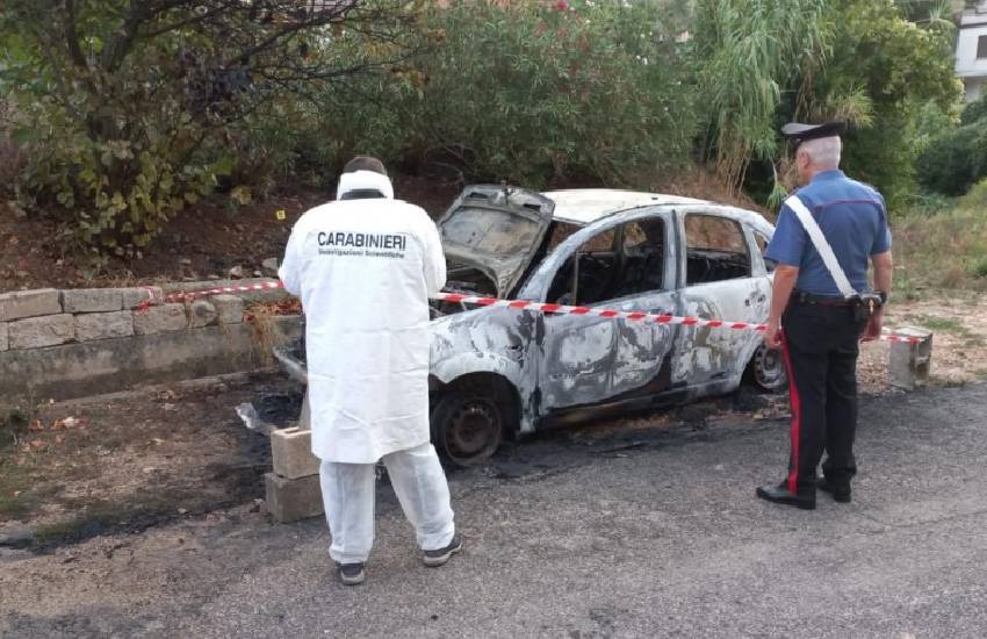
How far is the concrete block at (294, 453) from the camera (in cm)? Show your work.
Endpoints: (294, 427), (294, 478)
Real size ≈ 26.0 cm
Size in the image = 478 - 427 = 51 px
Focal length ≈ 920 px
Distance = focal length · real size / size in the image = 920 · 26.0 / 51 = 469.0 cm
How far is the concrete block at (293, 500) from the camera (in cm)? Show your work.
Endpoints: (264, 497), (322, 497)
Real size ≈ 29.3 cm
Size in the image = 322 - 264 = 58 px
Distance = focal length · real size / size in the image = 920 · 29.3 / 58 = 464.8 cm
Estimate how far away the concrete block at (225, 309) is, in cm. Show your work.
Endpoints: (210, 300), (243, 300)
Real size ≈ 26.3 cm
Size in the image = 243 - 210 = 33 px
Distance = focal length · real size / size in the image = 920 · 26.3 / 33 = 733.2 cm
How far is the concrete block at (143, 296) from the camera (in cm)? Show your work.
Endpoints: (122, 299), (163, 295)
Real size ≈ 31.1 cm
Size in the image = √((163 - 122)² + (299 - 295)²) = 41 px
Distance = focal length · real size / size in the image = 920 · 31.1 / 41 = 697.9 cm
